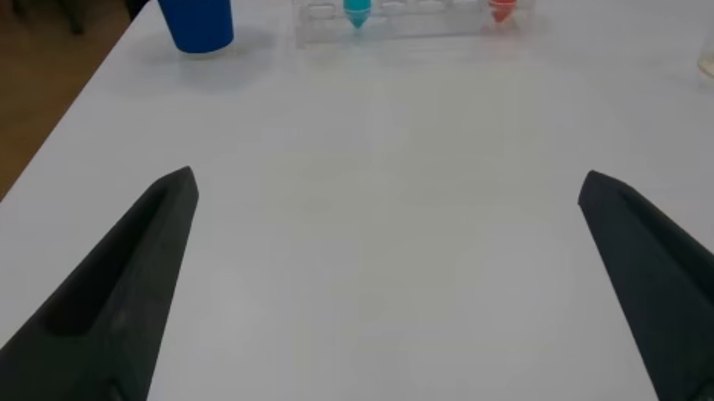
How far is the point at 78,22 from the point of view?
2339 millimetres

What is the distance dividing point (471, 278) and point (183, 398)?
0.17 metres

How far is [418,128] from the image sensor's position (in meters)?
0.39

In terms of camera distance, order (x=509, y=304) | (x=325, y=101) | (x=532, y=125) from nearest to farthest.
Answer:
(x=509, y=304) < (x=532, y=125) < (x=325, y=101)

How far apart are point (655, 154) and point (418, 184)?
0.18 meters

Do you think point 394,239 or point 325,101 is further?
point 325,101

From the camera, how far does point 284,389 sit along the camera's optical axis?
0.24 m

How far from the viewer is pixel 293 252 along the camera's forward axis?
0.30 m

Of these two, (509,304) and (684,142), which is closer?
(509,304)

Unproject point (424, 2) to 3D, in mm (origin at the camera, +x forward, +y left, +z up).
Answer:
(516, -71, 208)

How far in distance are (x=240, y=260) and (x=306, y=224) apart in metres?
0.05

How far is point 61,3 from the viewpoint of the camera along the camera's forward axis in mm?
2362

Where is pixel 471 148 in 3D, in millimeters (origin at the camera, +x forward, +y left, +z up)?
(371, -86, 39)

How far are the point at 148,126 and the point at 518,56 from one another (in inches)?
13.57

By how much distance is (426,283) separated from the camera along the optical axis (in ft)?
0.92

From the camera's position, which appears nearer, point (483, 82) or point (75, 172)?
point (75, 172)

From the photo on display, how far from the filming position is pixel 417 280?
28.2cm

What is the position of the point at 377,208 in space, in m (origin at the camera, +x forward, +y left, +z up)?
(0.326, -0.014, -0.006)

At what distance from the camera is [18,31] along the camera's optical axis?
7.703ft

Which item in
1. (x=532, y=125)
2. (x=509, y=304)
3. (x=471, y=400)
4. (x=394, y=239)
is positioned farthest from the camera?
(x=532, y=125)

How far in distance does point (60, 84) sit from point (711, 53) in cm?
217.2

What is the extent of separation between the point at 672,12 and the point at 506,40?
20.1 centimetres

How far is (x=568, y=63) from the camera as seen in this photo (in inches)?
18.15
